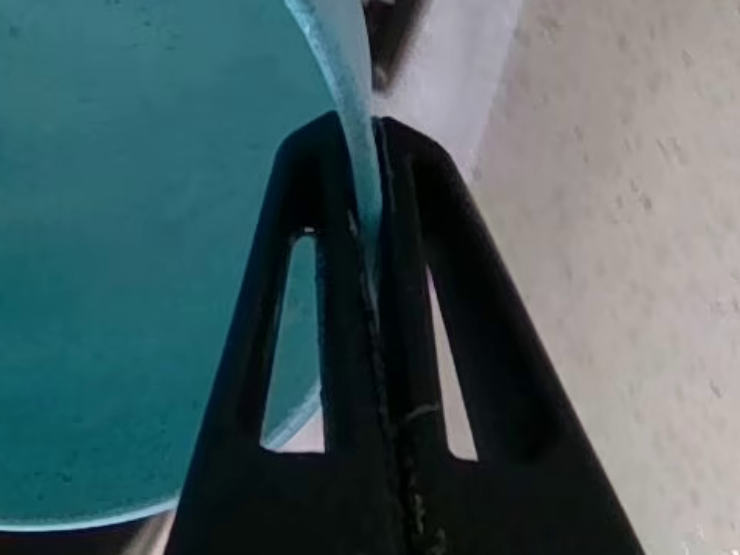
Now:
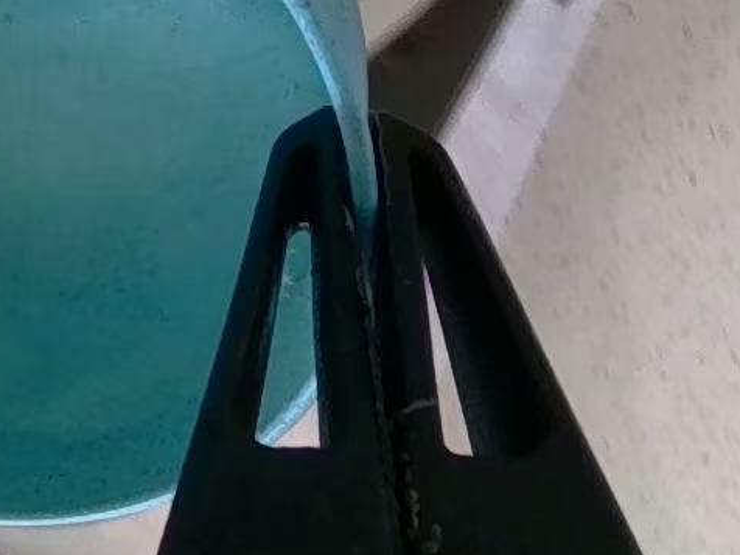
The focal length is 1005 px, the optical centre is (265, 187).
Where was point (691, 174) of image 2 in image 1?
[644, 198]
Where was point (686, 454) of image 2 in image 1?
[674, 494]
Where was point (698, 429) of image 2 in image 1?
[685, 467]
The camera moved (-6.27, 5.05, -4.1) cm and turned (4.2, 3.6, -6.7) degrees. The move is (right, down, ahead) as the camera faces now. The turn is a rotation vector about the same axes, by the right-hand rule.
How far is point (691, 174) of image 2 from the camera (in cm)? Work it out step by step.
Match in image 1: (644, 198)
Lens distortion: small
Without the rotation = (644, 198) rotated by (-4.2, -3.6, 6.7) degrees = (567, 311)
Disparity in y = 311 - 174 = 137 px
Pixels from centre = 311 - 187 = 124 px
Depth = (focal length * move down - pixels from centre * move ahead) / disparity = (1005 * 5.05 - 124 * (-4.1)) / 137 = (5075.25 - (-508.4)) / 137 = 5583.65 / 137 = 40.8 cm
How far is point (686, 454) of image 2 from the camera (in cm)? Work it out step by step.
Match in image 1: (674, 494)
Lens distortion: small
Without the rotation = (674, 494) rotated by (-4.2, -3.6, 6.7) degrees = (569, 611)
Disparity in y = 611 - 454 = 157 px
Pixels from centre = 611 - 187 = 424 px
Depth = (focal length * move down - pixels from centre * move ahead) / disparity = (1005 * 5.05 - 424 * (-4.1)) / 157 = (5075.25 - (-1738.4)) / 157 = 6813.65 / 157 = 43.4 cm
